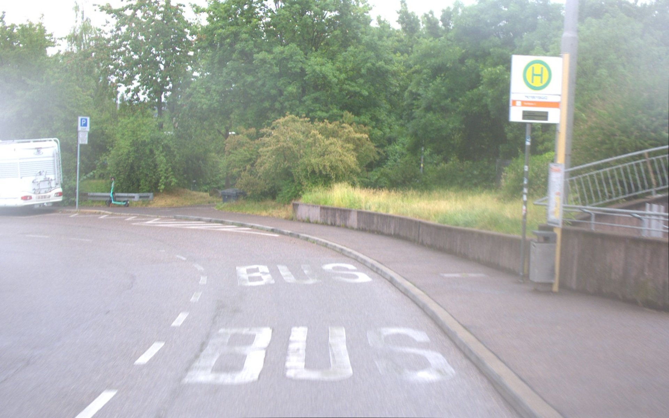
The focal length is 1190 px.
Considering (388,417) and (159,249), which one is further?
(159,249)

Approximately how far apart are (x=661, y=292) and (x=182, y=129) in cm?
3772

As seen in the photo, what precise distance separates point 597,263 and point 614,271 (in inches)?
20.7

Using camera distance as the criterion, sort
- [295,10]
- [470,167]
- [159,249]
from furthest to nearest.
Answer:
[470,167] → [295,10] → [159,249]

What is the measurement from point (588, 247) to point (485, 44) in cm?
3457

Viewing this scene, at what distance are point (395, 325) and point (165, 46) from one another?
133 ft

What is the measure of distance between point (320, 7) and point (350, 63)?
2730 mm

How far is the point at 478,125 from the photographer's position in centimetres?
5413

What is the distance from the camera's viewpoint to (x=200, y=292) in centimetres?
1836

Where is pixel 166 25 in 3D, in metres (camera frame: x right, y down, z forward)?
(-7.11, -7.61, 51.06)

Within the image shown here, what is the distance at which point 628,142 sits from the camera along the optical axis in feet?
65.9

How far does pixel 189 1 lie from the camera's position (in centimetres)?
5459

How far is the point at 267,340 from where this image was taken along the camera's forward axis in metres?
12.6

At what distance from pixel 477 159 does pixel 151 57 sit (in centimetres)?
1588

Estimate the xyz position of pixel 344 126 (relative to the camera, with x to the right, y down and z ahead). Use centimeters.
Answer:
(41, -271, 4154)

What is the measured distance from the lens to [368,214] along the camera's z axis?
108 feet

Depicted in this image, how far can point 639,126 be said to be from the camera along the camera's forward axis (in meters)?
20.2

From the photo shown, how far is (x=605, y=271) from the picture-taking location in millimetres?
16618

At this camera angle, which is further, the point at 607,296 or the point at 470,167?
the point at 470,167

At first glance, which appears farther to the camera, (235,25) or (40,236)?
(235,25)

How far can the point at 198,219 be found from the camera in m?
40.1

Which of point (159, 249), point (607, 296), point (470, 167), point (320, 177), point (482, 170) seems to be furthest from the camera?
point (470, 167)

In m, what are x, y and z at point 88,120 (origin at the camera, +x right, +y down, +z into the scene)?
(-9.70, -3.35, 47.52)
